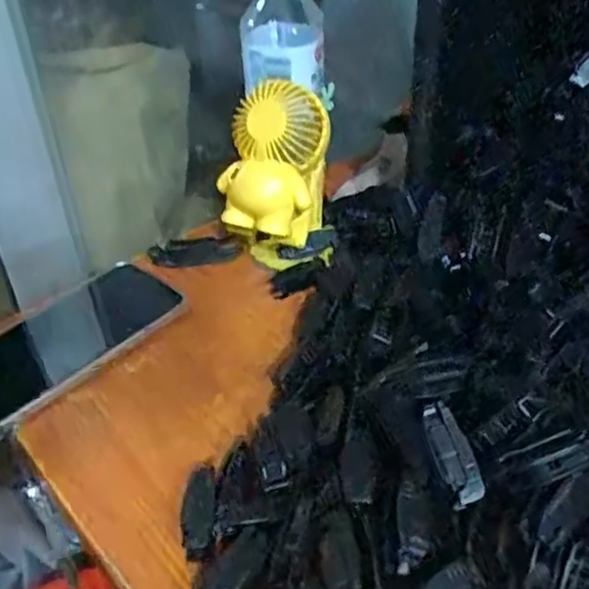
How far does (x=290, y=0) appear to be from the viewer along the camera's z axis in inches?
22.79

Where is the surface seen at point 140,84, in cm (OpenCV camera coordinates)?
(-19.3, -26.4, 84.4)

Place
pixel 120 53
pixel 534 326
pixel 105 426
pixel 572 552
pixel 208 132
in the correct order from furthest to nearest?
pixel 208 132
pixel 120 53
pixel 105 426
pixel 534 326
pixel 572 552

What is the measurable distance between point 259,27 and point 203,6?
0.19 m

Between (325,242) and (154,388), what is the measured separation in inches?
7.50

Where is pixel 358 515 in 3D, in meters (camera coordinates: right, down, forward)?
(0.031, 0.107, 0.331)

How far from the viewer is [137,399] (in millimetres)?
437

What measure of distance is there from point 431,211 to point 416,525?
251 millimetres

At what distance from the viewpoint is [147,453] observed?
400mm

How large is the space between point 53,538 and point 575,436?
2.683 ft

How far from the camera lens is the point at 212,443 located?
0.41 m

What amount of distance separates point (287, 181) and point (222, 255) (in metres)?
0.10

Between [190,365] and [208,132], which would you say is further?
[208,132]

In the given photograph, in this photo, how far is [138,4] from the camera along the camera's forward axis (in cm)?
69.1

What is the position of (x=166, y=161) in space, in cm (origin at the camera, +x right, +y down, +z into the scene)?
(-18.1, -18.8, 95.0)

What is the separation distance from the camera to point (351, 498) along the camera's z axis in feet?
1.10

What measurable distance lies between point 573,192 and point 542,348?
165 millimetres

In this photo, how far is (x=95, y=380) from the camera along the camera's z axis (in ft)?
1.47

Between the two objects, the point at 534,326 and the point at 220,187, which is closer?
the point at 534,326

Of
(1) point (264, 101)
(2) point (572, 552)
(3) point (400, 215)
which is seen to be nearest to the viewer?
(2) point (572, 552)

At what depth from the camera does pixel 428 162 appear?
1.708ft

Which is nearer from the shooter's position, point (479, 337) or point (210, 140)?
point (479, 337)

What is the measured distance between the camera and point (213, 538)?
1.159 ft
